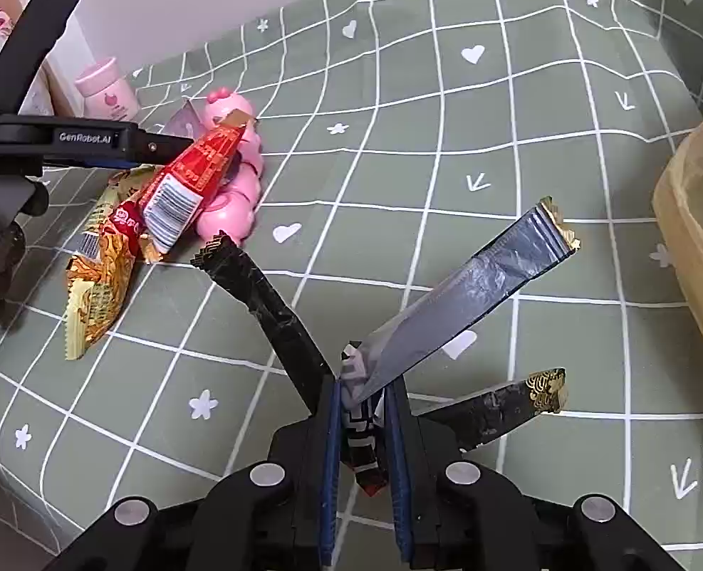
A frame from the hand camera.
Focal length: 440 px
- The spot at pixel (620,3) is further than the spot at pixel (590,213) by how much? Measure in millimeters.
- ~31 mm
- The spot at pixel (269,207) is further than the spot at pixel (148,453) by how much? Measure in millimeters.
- ~83 mm
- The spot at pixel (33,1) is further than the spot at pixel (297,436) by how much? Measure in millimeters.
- ~55 mm
